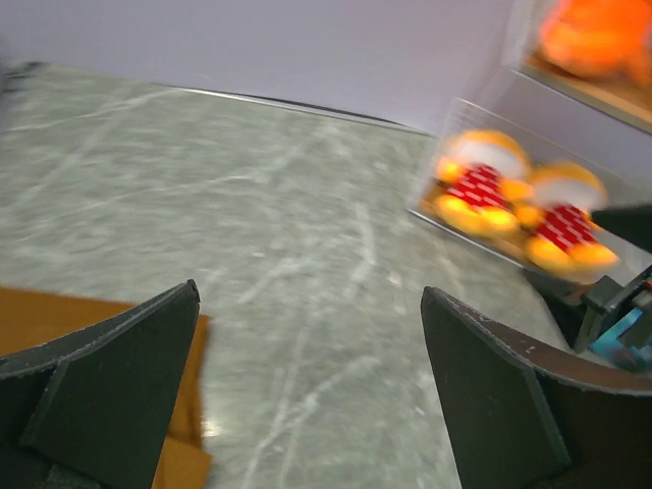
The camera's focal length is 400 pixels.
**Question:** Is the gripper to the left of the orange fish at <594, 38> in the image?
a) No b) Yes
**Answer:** b

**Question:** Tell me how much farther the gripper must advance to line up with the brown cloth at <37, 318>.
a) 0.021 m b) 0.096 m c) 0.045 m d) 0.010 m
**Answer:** b

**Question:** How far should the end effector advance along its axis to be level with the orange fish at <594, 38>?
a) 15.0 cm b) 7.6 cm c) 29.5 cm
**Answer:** c

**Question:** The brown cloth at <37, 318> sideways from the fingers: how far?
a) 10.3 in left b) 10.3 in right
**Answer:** a

